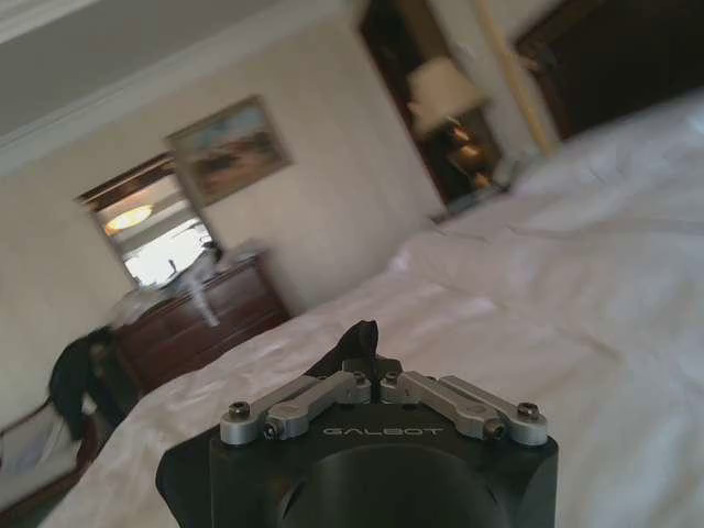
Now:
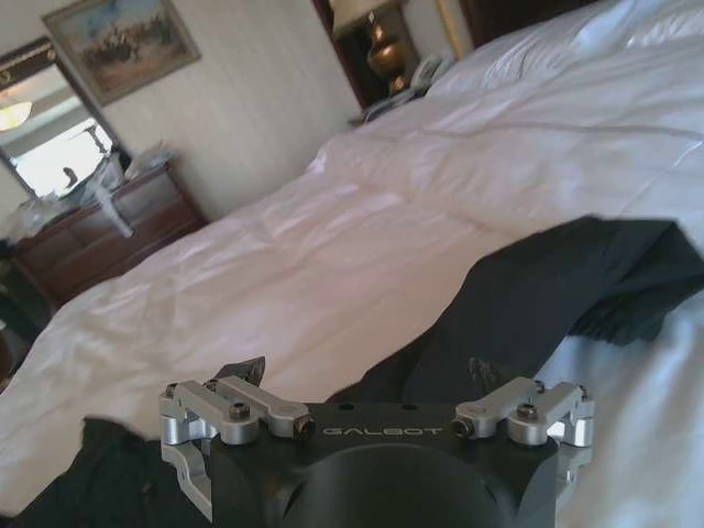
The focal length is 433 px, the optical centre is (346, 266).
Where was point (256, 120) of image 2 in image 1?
[341, 217]
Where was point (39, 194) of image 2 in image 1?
[142, 284]
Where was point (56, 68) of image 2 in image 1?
[172, 177]
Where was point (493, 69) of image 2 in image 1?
[589, 164]
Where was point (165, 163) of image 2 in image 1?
[253, 257]
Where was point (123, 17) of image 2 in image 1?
[230, 132]
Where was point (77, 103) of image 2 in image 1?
[185, 205]
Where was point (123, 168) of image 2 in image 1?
[216, 262]
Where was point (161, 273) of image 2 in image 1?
[236, 370]
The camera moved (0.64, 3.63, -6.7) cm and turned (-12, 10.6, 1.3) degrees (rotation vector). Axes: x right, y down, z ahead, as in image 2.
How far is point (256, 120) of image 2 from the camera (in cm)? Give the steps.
Match in image 1: (341, 217)
Lens distortion: small
With the camera's turn undone = (341, 217) rotated by (12, -10.6, -1.3) degrees = (255, 120)
Parallax in x = 255 - 256 = -1 px, too small to triangulate
Depth by eye: about 343.7 cm
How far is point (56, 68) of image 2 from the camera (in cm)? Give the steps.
Match in image 1: (172, 177)
Lens distortion: small
With the camera's turn undone = (172, 177) rotated by (12, -10.6, -1.3) degrees = (49, 67)
Parallax in x = 49 - 56 = -7 px, too small to triangulate
Depth by eye: about 288.7 cm
